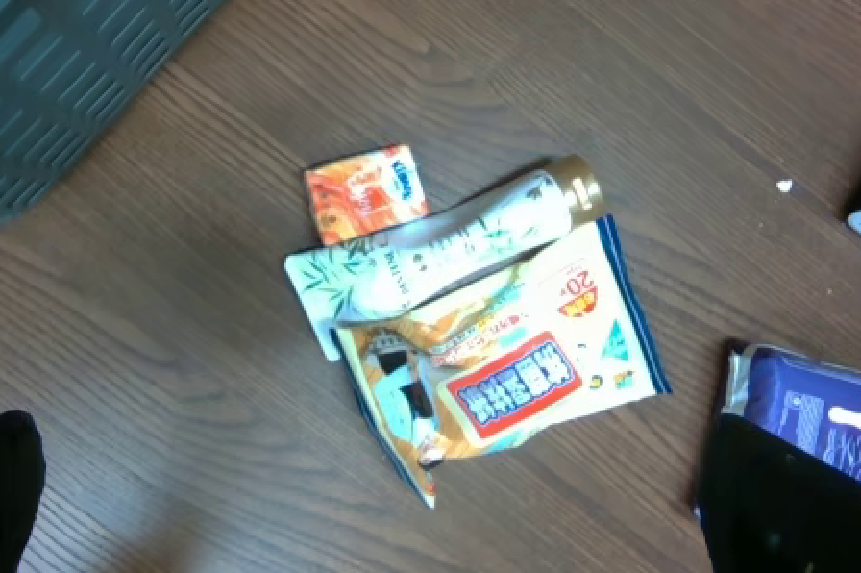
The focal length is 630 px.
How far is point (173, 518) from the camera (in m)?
0.428
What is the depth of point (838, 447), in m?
0.410
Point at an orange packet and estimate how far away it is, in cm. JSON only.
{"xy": [366, 189], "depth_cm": 41.6}
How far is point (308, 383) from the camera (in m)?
0.438
